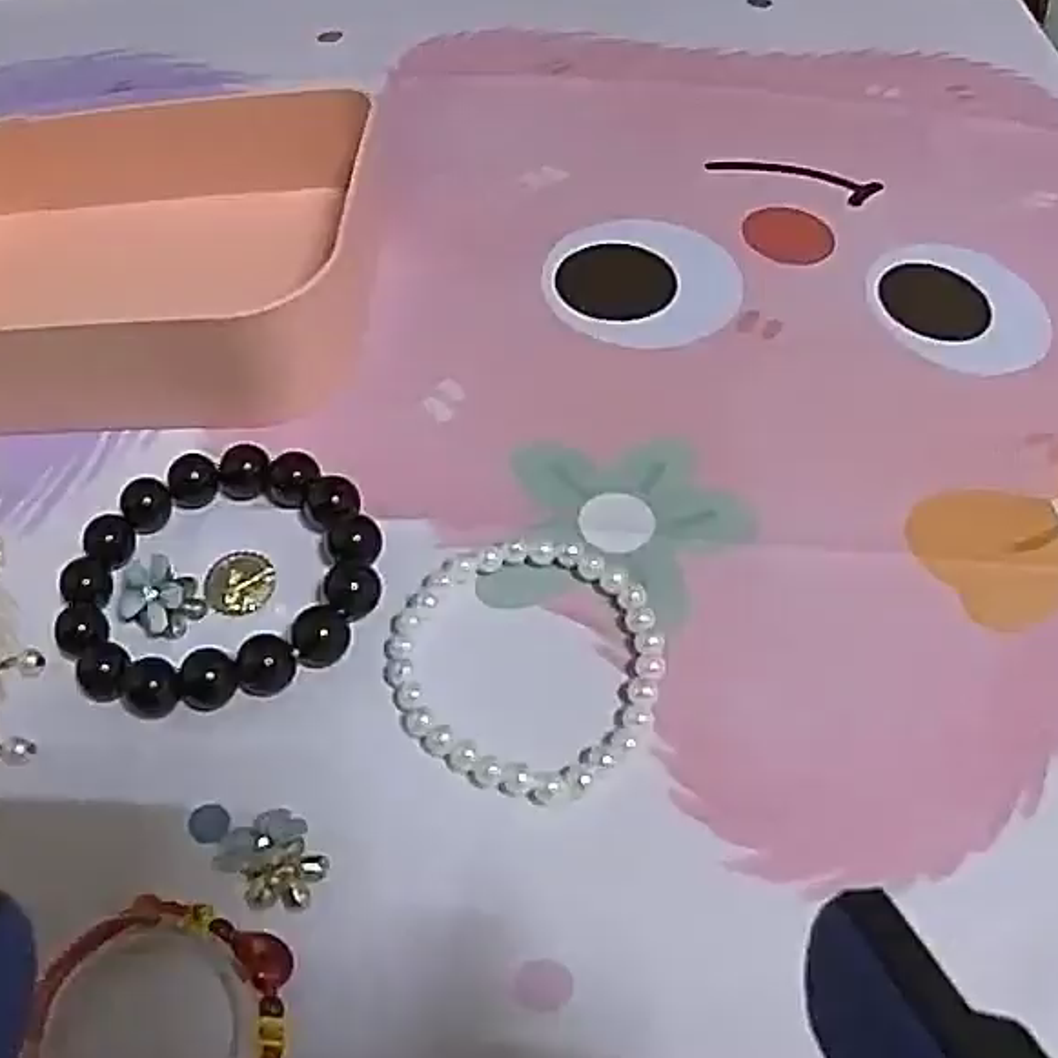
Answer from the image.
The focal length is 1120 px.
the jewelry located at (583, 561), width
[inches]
2.8 in

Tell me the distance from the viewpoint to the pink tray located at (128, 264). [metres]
0.394 m

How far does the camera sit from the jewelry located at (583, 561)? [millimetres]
294 mm

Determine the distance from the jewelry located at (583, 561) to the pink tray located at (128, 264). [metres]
0.215 m

